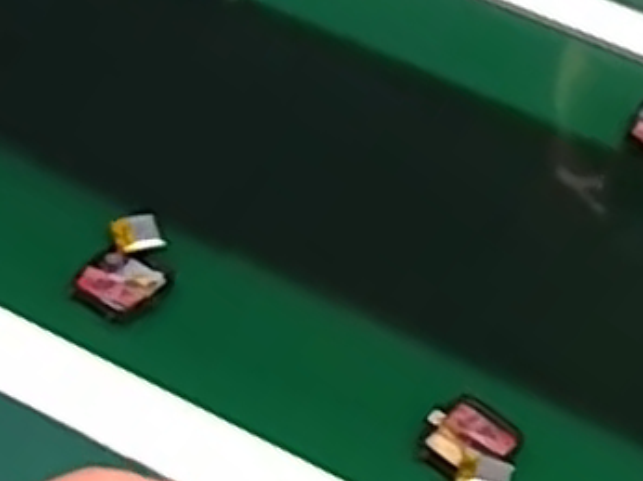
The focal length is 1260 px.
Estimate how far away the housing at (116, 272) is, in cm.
61.4
